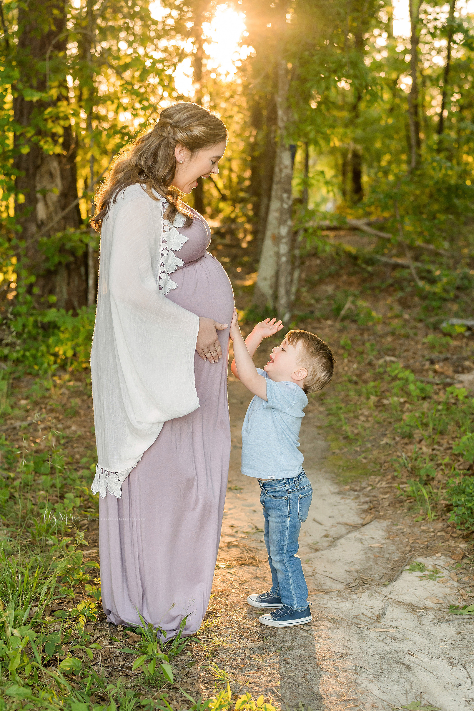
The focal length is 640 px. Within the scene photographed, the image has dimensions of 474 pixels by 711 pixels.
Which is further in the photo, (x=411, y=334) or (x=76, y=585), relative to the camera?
(x=411, y=334)

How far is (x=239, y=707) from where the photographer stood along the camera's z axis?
2478mm

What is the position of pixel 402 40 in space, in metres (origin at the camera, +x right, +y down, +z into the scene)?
(3.25, -6.19, 12.46)

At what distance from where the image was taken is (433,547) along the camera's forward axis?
154 inches

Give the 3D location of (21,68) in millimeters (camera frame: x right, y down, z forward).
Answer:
(-2245, -2982, 6643)

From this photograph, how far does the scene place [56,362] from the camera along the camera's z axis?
6890 millimetres

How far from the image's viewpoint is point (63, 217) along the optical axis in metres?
7.30

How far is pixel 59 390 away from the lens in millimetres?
6160

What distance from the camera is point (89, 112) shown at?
6.60 m

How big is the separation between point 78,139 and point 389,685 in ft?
21.3

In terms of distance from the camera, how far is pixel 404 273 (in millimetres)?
10052

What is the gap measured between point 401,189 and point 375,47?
6.23 metres

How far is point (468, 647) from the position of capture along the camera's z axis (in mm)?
2928

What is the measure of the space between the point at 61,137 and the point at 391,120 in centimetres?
844

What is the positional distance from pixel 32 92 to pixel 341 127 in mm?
5383

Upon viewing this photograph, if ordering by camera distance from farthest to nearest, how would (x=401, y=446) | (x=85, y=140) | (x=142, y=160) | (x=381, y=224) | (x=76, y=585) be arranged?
(x=381, y=224)
(x=85, y=140)
(x=401, y=446)
(x=76, y=585)
(x=142, y=160)

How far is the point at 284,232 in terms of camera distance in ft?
27.9

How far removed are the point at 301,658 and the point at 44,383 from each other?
4125 millimetres

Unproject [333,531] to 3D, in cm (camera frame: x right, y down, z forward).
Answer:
(64, 117, 427)

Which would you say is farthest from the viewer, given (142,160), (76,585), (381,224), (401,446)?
(381,224)

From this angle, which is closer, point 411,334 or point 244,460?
point 244,460

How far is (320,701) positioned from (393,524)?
1860 mm

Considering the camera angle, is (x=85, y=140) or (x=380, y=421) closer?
(x=380, y=421)
